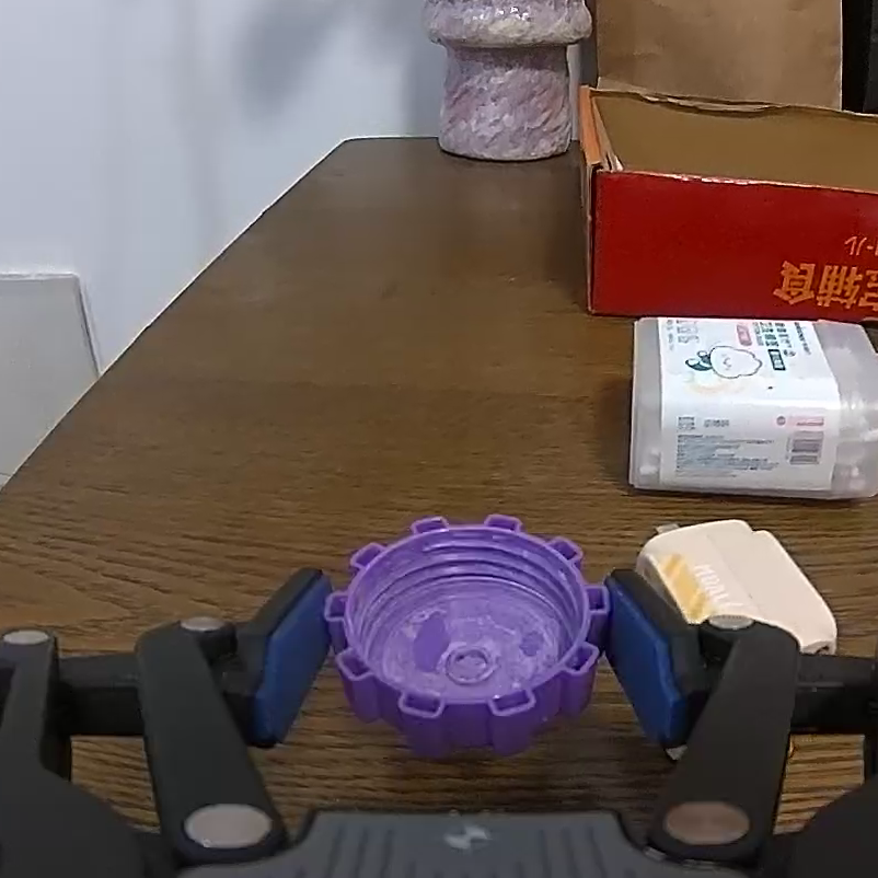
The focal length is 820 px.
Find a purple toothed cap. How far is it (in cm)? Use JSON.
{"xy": [471, 626], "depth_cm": 14.6}
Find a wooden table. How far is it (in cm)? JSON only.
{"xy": [279, 401], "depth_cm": 31.5}
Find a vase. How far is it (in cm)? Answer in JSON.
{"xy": [504, 7], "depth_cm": 54.8}
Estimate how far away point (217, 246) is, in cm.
81.8
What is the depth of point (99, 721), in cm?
9.3
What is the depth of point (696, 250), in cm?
35.0
